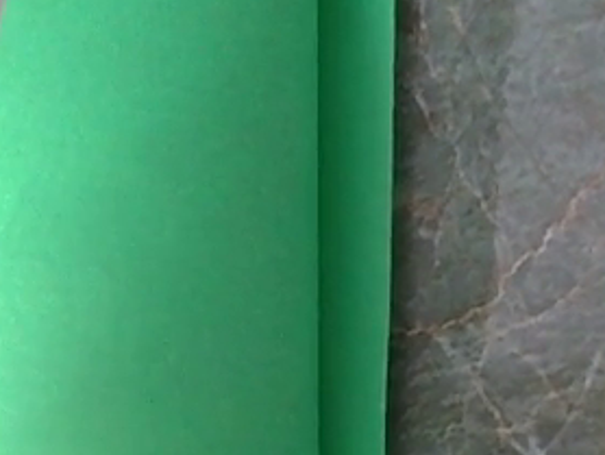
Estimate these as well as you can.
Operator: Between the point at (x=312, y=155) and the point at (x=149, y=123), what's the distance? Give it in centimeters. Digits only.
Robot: 1.7
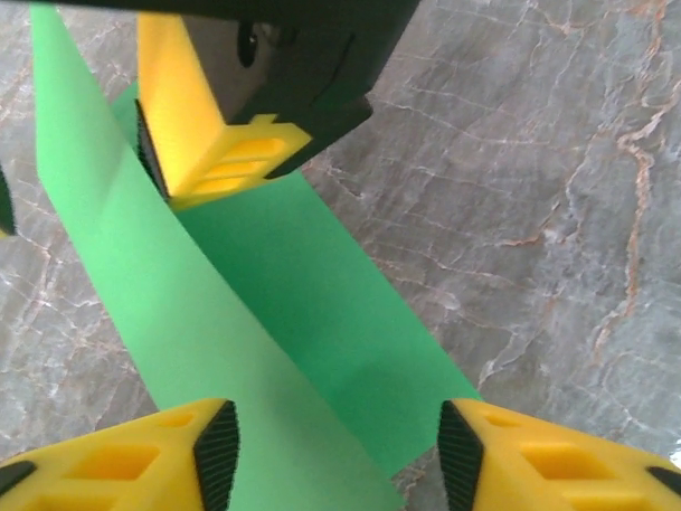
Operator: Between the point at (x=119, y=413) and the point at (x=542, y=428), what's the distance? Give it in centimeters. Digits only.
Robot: 15.2
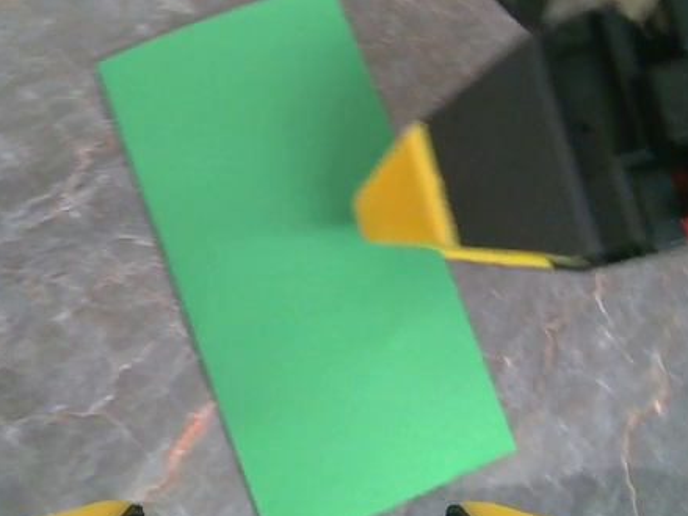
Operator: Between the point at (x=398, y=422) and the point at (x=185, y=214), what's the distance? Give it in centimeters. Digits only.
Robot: 11.1
